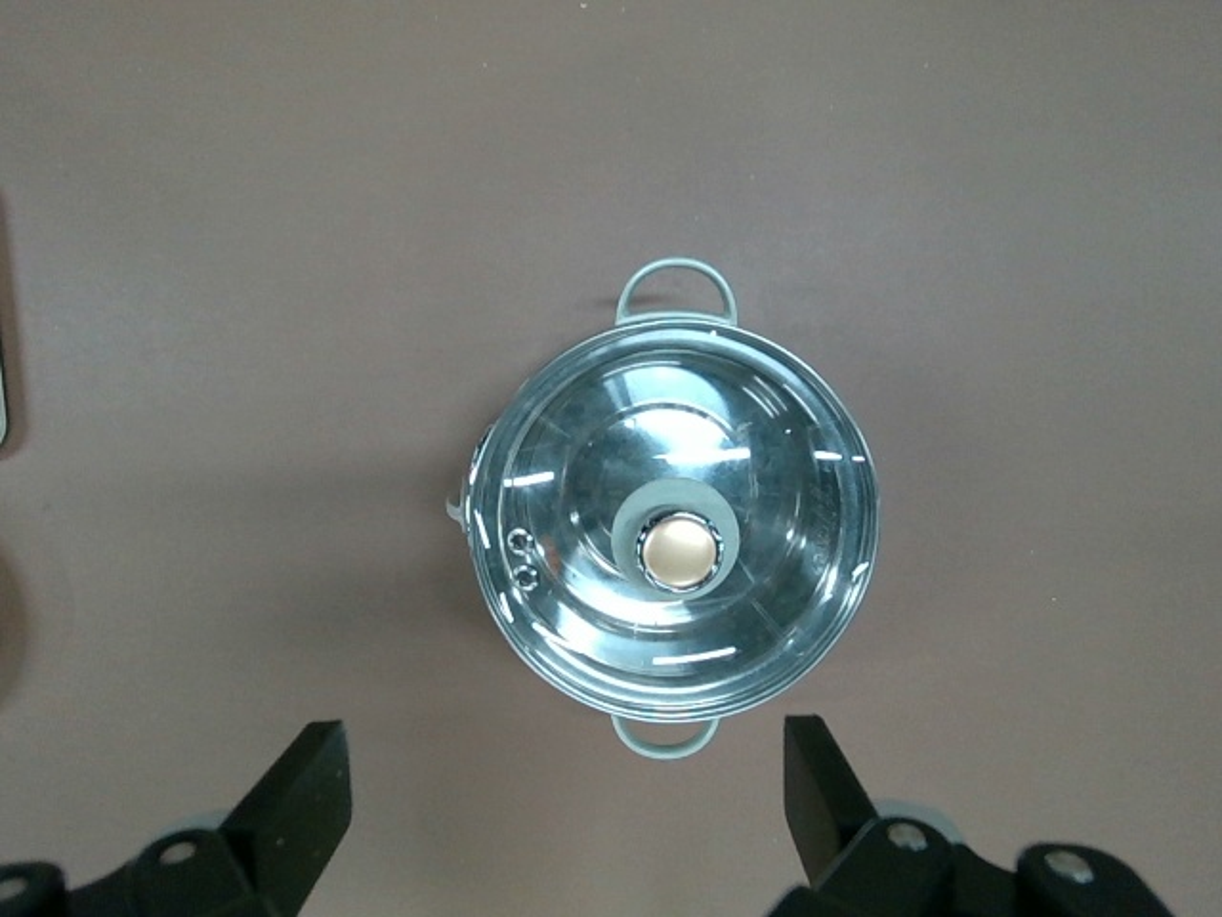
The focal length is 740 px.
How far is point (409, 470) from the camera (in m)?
0.566
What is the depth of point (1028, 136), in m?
0.529
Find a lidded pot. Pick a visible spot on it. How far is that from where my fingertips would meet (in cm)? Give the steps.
Where the fingertips would meet: at (567, 730), depth ≈ 16.4 cm
Lidded pot: at (671, 530), depth ≈ 38.3 cm
Forward = object depth − fingertip depth = 38.3 − 16.4 = 21.9 cm
Right of the fingertips ≈ 3.9 cm
Down from the fingertips ≈ -2.4 cm
Distance = √(forward² + right² + down²) = √(21.9² + 3.9² + (-2.4)²) = 22.4 cm
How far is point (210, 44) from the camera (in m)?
0.523
